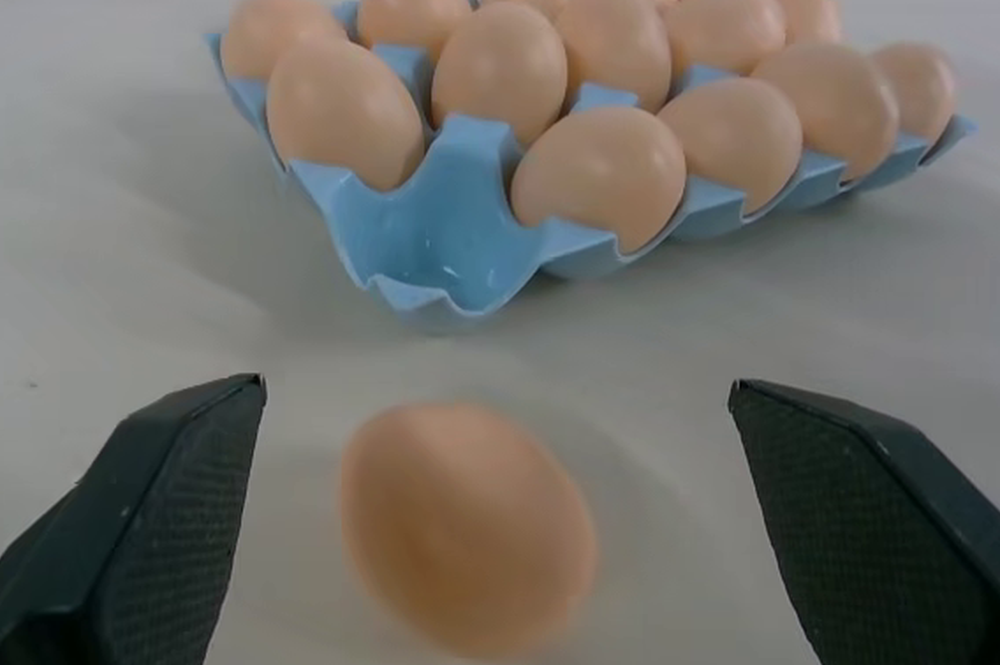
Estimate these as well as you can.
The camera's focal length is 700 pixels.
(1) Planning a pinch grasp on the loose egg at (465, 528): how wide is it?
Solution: Just about 1.9 in.
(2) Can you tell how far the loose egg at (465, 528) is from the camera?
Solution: I'd estimate 4.4 in.
